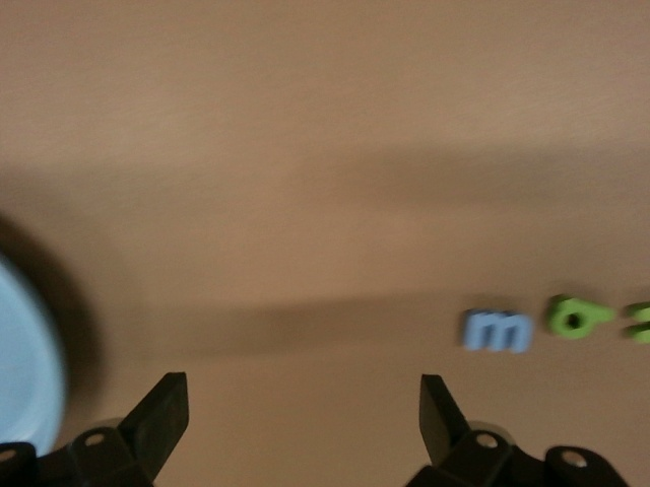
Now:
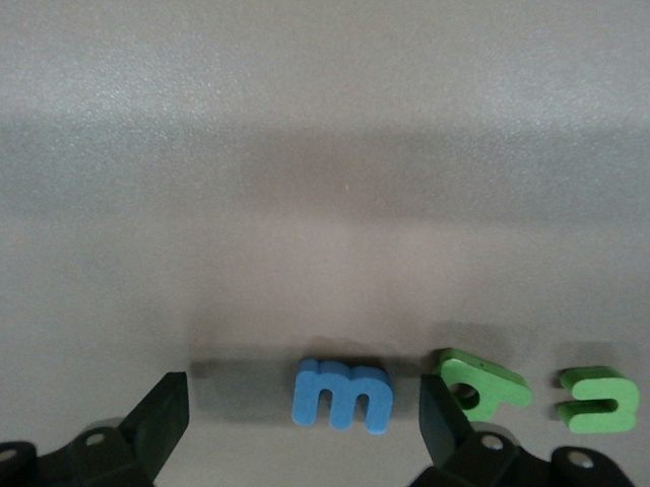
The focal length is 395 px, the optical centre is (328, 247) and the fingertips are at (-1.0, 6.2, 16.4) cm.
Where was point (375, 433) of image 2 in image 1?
[520, 352]
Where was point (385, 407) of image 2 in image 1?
[528, 334]
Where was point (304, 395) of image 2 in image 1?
[474, 329]
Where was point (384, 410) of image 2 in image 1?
[527, 336]
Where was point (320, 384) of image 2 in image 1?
[487, 322]
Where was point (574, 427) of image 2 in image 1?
[640, 339]
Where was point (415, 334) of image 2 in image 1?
[538, 287]
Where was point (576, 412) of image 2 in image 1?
[643, 329]
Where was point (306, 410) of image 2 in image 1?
[475, 339]
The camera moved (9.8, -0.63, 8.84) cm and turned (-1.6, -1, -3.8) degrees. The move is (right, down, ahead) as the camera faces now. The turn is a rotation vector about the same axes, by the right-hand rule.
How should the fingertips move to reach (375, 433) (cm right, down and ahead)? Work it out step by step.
Match in image 1: (520, 352)
Lens distortion: small
Without the rotation = (520, 352) rotated by (1.6, 1, 3.8) degrees = (520, 354)
Disparity in x = 520 − 375 = 145 px
Pixels from centre = 520 − 328 = 192 px
Depth = (focal length × move right − pixels from centre × move ahead) ÷ disparity = (395 × 9.8 − 192 × 8.84) ÷ 145 = (3871 − 1697.28) ÷ 145 = 2173.72 ÷ 145 = 15.0 cm
Right of the camera = (x − centre x) × depth ÷ focal length = (375 − 328) × 15.0 ÷ 395 = 1.8 cm
Down from the camera = (y − centre y) × depth ÷ focal length = (433 − 247) × 15.0 ÷ 395 = 7.1 cm
Offset = (right, down, depth) − fingertips = (1.8, 7.1, 15.0) − (-1.0, 6.2, 16.4) = (2.8, 0.9, -1.4) cm
Between the fingers? maybe
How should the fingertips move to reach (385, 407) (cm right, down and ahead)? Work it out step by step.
Match in image 1: (528, 334)
Lens distortion: small
Without the rotation = (528, 334) rotated by (1.6, 1, 3.8) degrees = (530, 337)
Disparity in x = 530 − 385 = 145 px
Pixels from centre = 530 − 328 = 202 px
Depth = (focal length × move right − pixels from centre × move ahead) ÷ disparity = (395 × 9.8 − 202 × 8.84) ÷ 145 = (3871 − 1785.68) ÷ 145 = 2085.32 ÷ 145 = 14.4 cm
Right of the camera = (x − centre x) × depth ÷ focal length = (385 − 328) × 14.4 ÷ 395 = 2.1 cm
Down from the camera = (y − centre y) × depth ÷ focal length = (407 − 247) × 14.4 ÷ 395 = 5.8 cm
Offset = (right, down, depth) − fingertips = (2.1, 5.8, 14.4) − (-1.0, 6.2, 16.4) = (3.1, -0.4, -2.0) cm
Between the fingers? maybe
